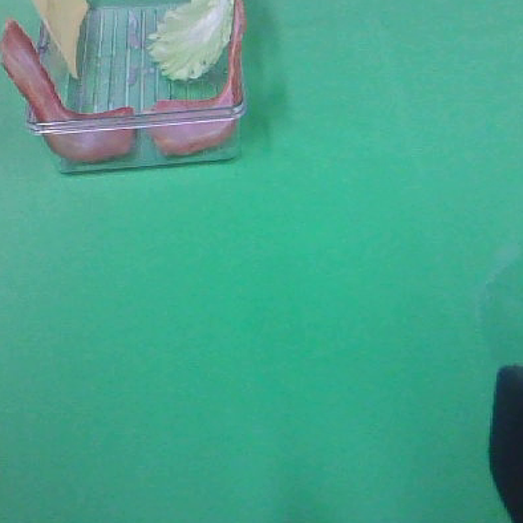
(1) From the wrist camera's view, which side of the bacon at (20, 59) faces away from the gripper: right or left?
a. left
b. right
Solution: a. left
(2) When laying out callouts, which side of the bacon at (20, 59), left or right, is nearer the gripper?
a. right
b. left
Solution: a. right
